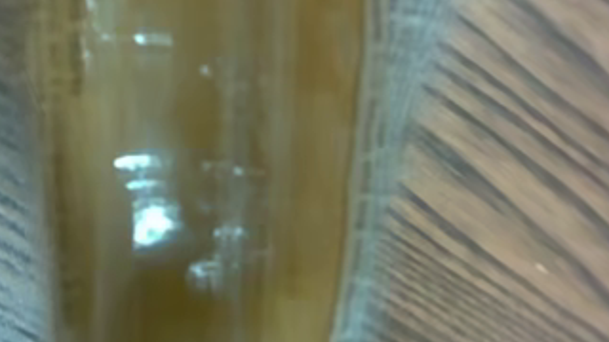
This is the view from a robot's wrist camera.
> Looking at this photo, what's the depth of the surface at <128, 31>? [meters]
0.093 meters
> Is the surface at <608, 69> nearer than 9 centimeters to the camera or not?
no
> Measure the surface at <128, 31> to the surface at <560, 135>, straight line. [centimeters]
8.7 centimeters
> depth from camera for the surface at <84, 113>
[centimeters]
9.5 centimeters
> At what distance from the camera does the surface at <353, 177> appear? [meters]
0.111 meters
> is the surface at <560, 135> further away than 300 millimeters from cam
no
